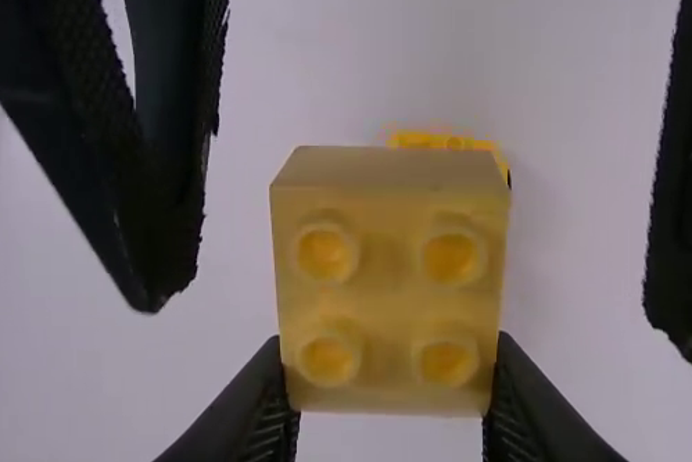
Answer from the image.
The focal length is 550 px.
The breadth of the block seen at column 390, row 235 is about 0.031 meters.
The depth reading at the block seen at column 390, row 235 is 0.073 meters.
